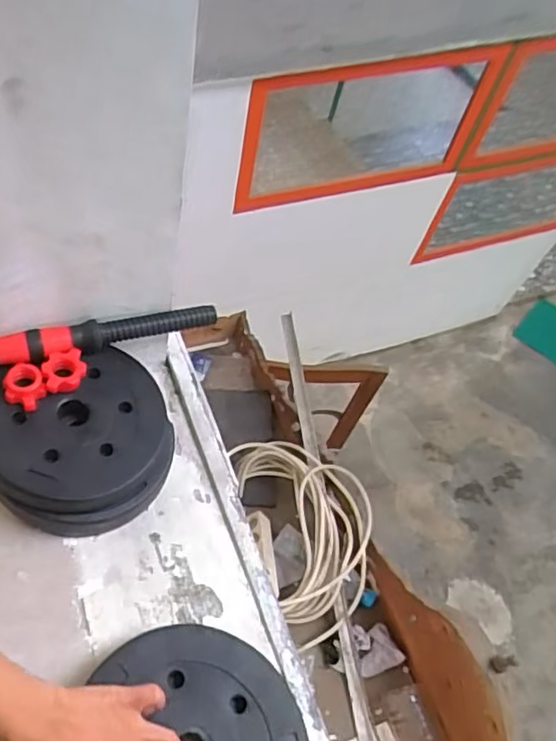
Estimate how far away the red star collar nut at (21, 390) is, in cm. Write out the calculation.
Edge pixels: (26, 362), (26, 411)
Physical span ≈ 4.8 cm
Span in the image = 411 - 362 = 49 px
Focal length ≈ 610 px
Depth = focal length · physical span / span in the image = 610 · 4.8 / 49 = 59.8 cm
